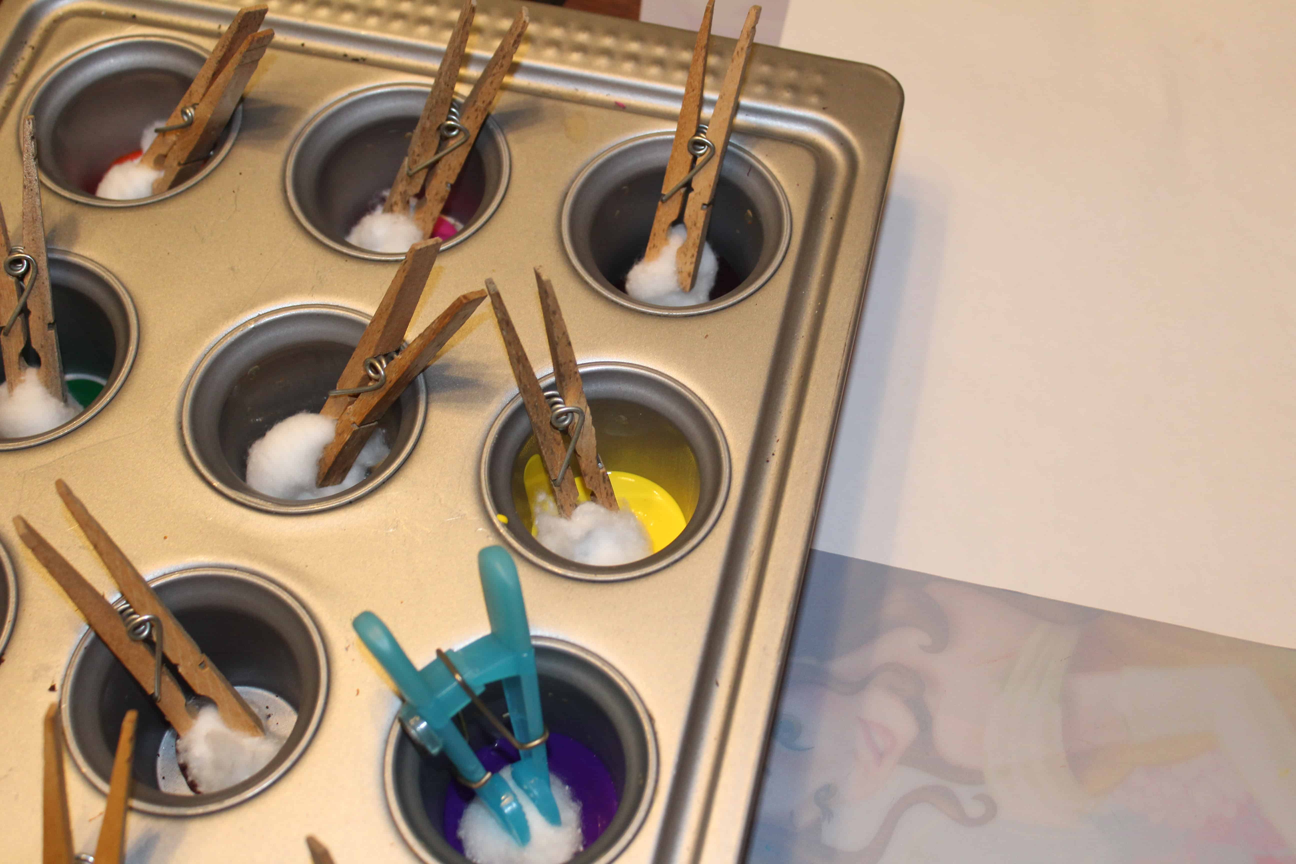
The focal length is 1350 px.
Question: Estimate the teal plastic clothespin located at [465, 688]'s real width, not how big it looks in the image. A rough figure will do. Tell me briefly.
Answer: Something like 32 mm.

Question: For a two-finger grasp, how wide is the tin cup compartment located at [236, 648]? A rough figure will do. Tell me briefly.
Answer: Around 71 mm across.

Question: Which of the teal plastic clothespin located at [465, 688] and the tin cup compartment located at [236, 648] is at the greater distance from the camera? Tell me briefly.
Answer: It would be the tin cup compartment.

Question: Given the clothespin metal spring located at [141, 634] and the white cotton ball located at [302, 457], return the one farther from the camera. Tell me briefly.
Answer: The white cotton ball, it's more distant.

